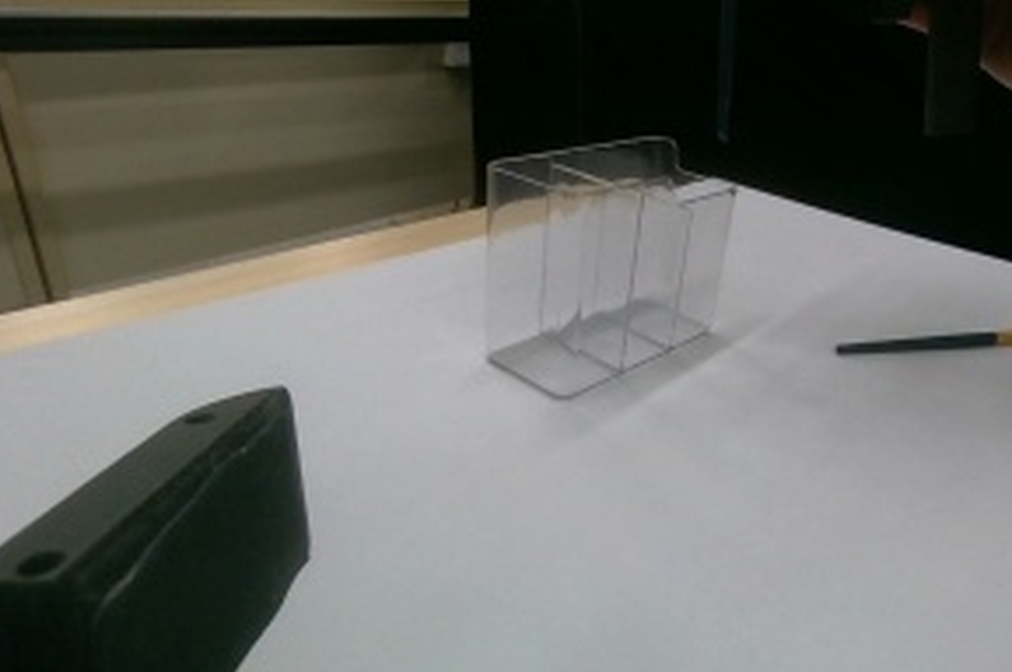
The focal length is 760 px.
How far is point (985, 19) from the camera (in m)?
0.358
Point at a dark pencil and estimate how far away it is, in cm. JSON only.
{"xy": [1010, 337], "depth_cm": 45.7}
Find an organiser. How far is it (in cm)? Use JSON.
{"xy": [611, 225], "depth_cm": 33.1}
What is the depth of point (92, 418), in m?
0.315
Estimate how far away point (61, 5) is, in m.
1.148
